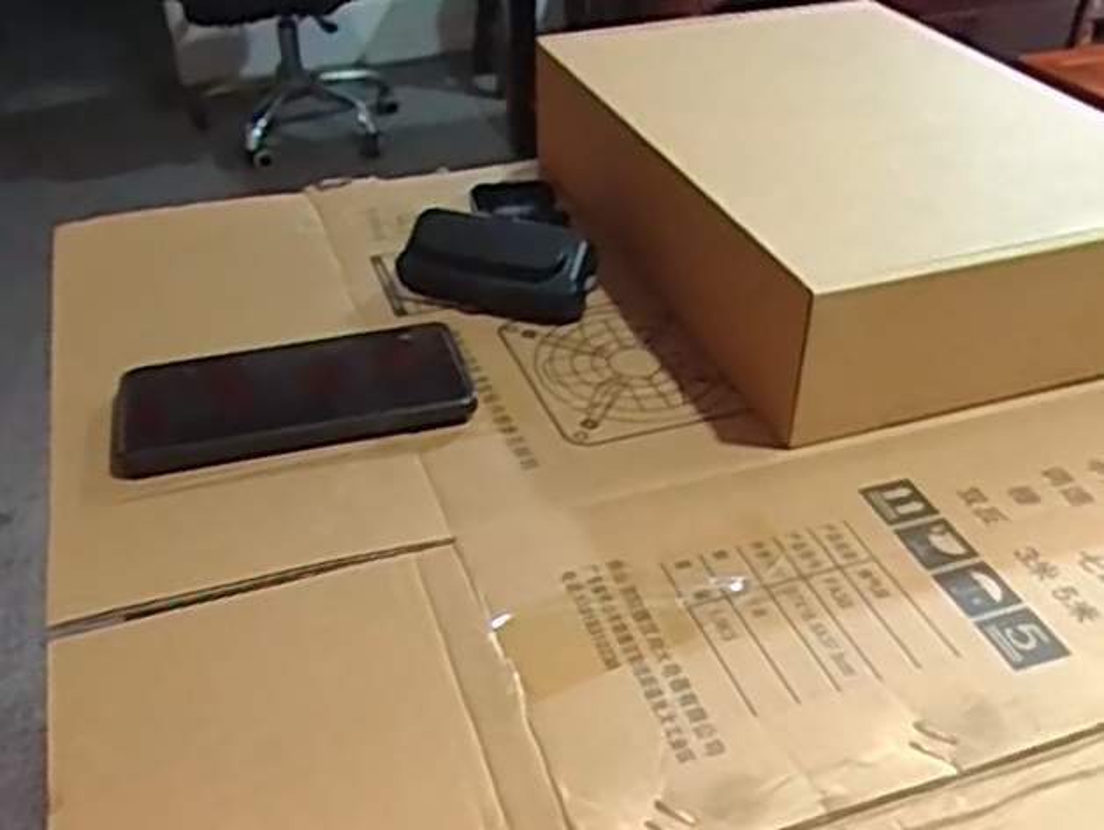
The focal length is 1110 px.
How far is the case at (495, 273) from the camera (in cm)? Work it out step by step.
Edges: (398, 255), (589, 289)
True size ≈ 10.9 cm
Size in pixels = √((589 − 398)² + (289 − 255)²) = 194 px
Depth = focal length × true size ÷ size in pixels = 1110 × 10.9 ÷ 194 = 62.4 cm
